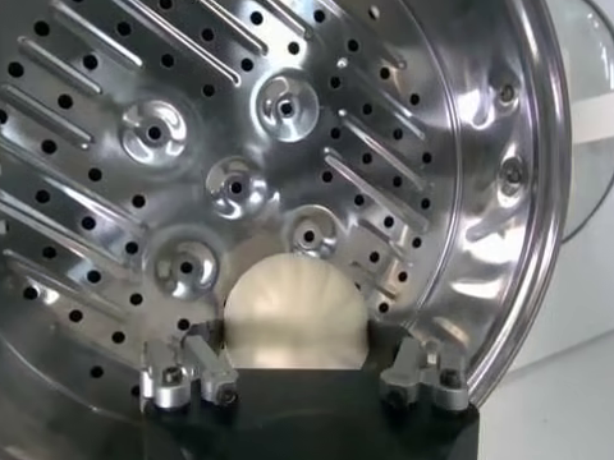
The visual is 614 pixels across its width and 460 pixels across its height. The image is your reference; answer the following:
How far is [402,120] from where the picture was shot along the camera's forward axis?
25.7 centimetres

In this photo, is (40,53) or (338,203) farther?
(338,203)

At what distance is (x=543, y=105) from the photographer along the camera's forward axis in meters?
0.208

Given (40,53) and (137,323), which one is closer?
(40,53)

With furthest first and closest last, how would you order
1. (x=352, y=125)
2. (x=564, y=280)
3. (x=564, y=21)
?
1. (x=564, y=280)
2. (x=564, y=21)
3. (x=352, y=125)

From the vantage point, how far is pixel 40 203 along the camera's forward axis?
0.200m

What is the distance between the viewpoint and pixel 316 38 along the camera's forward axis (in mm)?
232

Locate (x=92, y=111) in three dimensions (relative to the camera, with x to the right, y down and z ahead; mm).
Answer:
(-105, -58, 201)

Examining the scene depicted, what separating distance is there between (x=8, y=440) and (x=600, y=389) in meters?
0.561

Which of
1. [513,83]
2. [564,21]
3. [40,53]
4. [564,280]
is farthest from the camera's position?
[564,280]

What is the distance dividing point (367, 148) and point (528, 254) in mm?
101

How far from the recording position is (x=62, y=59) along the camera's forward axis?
193 mm

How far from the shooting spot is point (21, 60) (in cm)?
18.7

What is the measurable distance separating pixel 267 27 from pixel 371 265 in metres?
0.148

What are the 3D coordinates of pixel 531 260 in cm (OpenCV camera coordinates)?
(10.9, 1.5, 21.4)

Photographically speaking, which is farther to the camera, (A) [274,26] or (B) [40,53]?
(A) [274,26]

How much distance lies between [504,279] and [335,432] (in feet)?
0.443

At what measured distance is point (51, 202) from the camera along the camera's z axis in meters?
0.201

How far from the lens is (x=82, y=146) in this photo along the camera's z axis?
20.2cm

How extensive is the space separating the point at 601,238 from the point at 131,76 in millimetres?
559

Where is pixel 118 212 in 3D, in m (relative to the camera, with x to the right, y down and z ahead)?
(-0.097, -0.009, 0.212)

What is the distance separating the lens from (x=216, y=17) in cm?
21.3

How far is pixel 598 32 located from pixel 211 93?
48.2 cm
